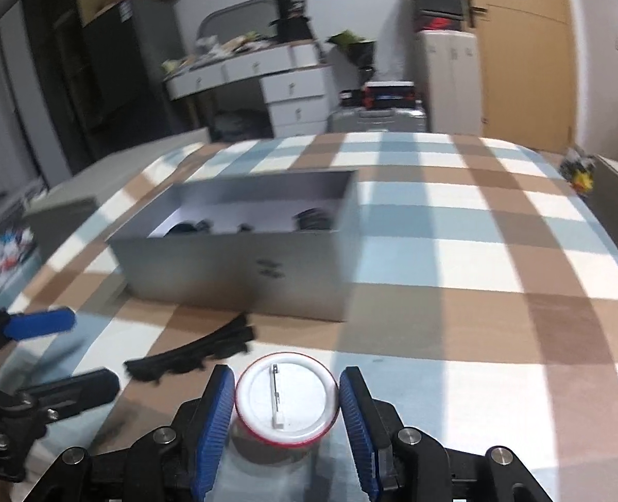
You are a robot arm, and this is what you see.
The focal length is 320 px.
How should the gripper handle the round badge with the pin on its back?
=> Hold it gently by its rim and keep clear of the metal pin.
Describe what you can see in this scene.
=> A robot gripper with blue pads is at a round white badge with a red edge, above a bed or table covered in a checked cloth of brown, blue and white. Nearby are an open grey box with some dark items inside and a black object that looks like a hair clip. In the background there is a white desk with drawers, some cases and a wooden door.
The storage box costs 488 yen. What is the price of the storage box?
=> 488 yen
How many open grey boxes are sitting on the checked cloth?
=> There is one open grey box on the cloth.
please estimate depth for the checked cloth @ (460,264)
Give it in centimetres. Digits only.
=> 22.3
How far off is the checked cloth @ (460,264) from the spot at (85,295)? Give it in centimetres. Digits only.
=> 35.2
Distance of the spot at (85,295) from the lens? Give it in centimetres. Digits only.
=> 27.0
